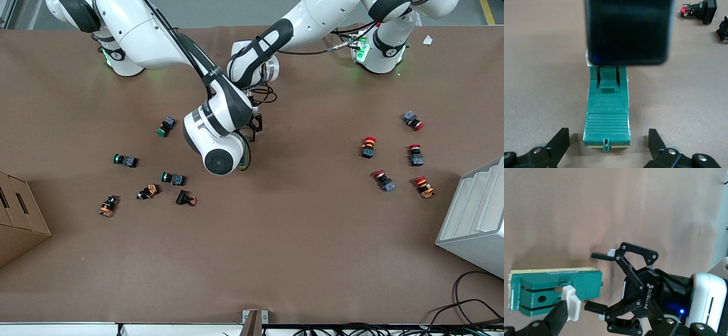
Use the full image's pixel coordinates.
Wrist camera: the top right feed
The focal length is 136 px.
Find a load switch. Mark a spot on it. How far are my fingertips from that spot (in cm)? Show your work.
Where the fingertips would meet: pixel (608, 137), depth ≈ 16.4 cm
Load switch: pixel (607, 115), depth ≈ 13.3 cm
Ahead = object depth - fingertip depth = 13.3 - 16.4 = -3.1 cm
Right of the fingertips ≈ 0.1 cm
Down from the fingertips ≈ -3.3 cm
Total distance = √(ahead² + right² + down²) = √((-3.1)² + 0.1² + (-3.3)²) = 4.5 cm
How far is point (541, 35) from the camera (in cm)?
26.1
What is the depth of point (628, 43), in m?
0.07
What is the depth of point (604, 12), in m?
0.07
